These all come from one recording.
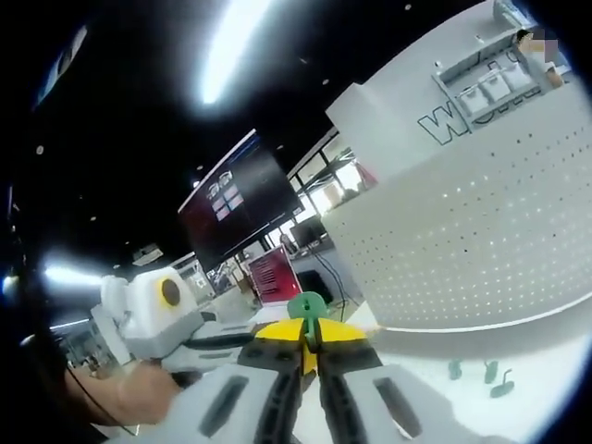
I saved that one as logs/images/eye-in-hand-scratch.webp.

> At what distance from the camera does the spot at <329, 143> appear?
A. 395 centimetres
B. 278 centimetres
A
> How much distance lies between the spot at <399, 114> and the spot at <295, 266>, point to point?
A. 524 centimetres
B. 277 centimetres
B
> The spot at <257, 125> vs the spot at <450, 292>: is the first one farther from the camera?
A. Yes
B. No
A
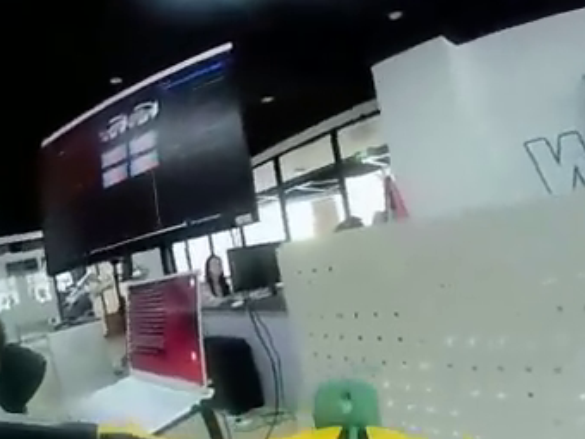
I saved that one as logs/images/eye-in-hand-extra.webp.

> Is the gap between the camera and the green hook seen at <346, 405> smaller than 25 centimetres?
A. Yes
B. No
A
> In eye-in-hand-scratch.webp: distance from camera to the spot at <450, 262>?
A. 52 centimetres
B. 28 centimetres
B
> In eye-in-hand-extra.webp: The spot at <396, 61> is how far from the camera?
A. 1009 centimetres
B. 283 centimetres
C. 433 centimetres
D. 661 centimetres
B
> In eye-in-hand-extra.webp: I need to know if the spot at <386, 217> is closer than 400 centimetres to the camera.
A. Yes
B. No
A
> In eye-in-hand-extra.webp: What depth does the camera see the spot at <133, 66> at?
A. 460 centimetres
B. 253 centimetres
B
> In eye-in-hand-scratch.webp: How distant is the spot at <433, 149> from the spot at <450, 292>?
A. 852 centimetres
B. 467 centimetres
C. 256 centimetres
C
